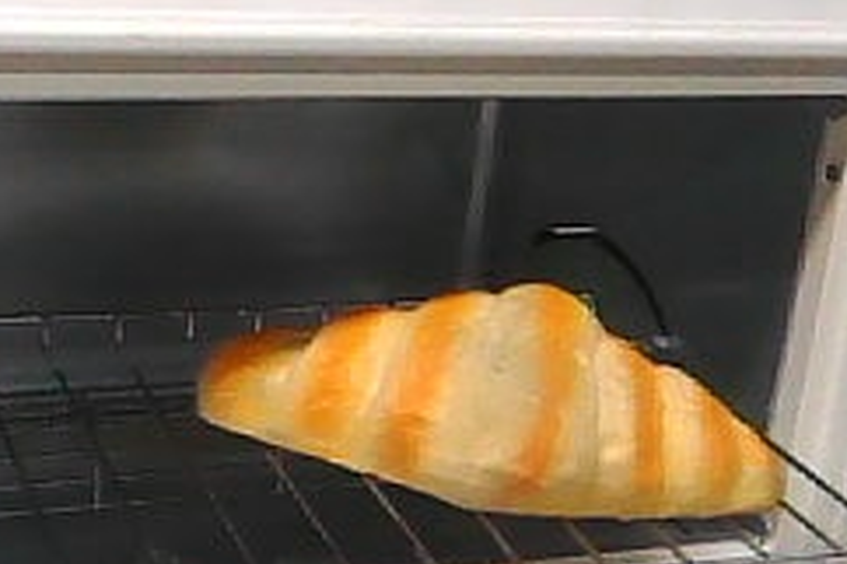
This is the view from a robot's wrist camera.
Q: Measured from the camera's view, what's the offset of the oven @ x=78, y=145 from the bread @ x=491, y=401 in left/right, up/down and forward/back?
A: Left: 12.0 centimetres / up: 7.0 centimetres / forward: 15.7 centimetres.
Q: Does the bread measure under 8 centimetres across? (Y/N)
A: Y.
